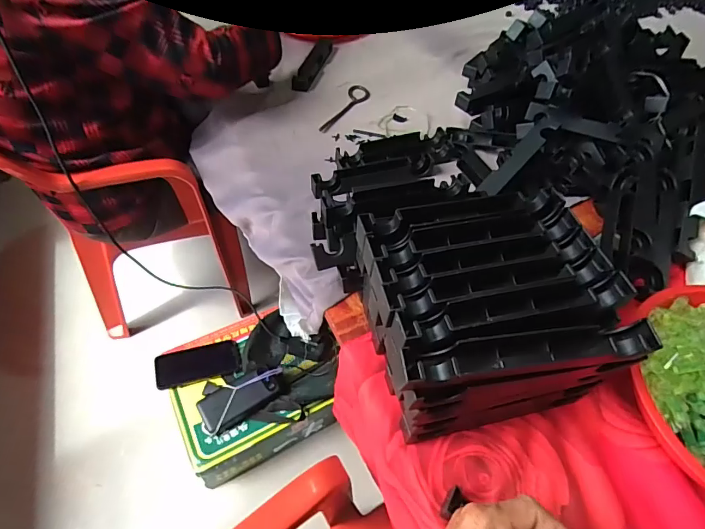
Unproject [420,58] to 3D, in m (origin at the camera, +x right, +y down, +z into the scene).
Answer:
(0.152, -0.462, 0.963)

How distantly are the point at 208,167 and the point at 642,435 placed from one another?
0.714 meters

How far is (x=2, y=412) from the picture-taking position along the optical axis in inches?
51.17

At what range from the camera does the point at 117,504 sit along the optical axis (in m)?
0.904

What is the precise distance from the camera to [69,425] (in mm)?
935

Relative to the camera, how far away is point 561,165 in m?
0.679

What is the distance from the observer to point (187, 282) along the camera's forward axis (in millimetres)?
1230

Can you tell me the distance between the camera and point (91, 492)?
897 mm

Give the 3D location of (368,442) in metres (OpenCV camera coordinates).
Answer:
(0.017, 0.193, 0.465)

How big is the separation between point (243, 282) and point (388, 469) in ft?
2.349

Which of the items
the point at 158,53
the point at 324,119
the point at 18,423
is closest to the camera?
the point at 158,53

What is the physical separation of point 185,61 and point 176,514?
901 mm

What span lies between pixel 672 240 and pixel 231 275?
83.8 cm

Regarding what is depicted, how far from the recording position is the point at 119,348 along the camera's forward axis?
1079 millimetres

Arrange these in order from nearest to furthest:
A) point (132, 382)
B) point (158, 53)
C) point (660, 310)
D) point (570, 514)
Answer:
point (570, 514)
point (660, 310)
point (158, 53)
point (132, 382)

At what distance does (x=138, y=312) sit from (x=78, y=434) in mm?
316

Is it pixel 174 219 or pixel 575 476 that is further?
pixel 174 219

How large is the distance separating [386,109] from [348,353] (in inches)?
20.53

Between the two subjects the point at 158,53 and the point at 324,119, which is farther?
the point at 324,119

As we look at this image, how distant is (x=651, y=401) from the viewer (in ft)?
1.315

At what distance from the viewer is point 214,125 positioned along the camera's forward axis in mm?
798

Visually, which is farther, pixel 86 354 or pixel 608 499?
pixel 86 354

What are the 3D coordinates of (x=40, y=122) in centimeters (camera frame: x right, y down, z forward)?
(-46.0, -20.9, 62.4)
